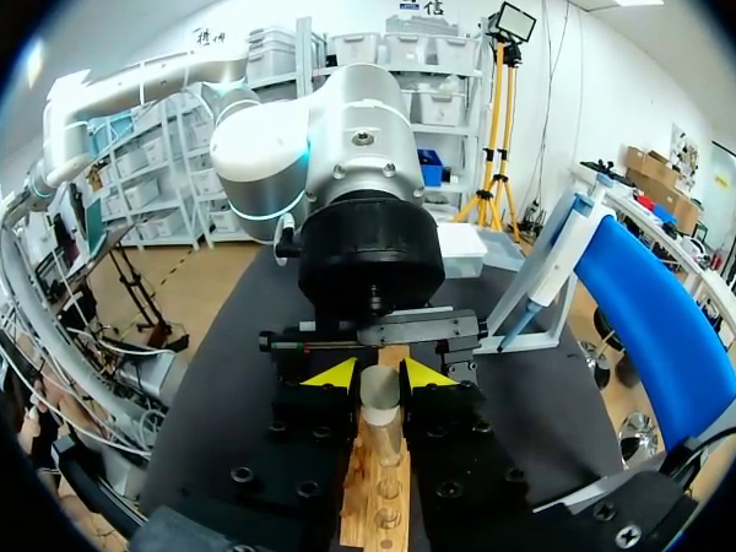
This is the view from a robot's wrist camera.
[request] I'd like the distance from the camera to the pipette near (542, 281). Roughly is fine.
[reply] 21 centimeters.
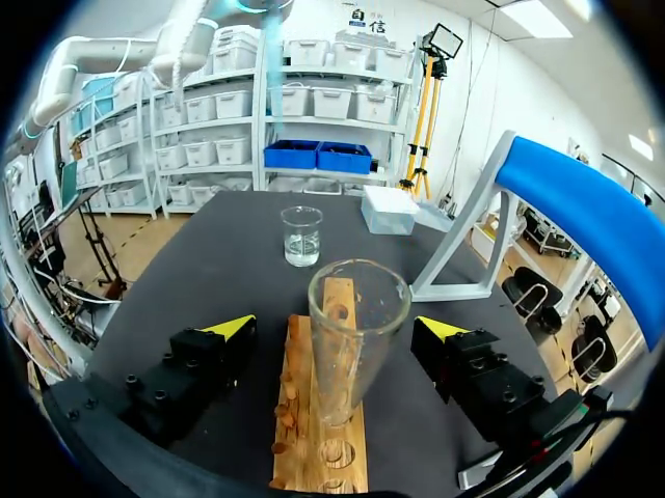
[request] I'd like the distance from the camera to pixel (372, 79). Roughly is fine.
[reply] 144 centimeters.
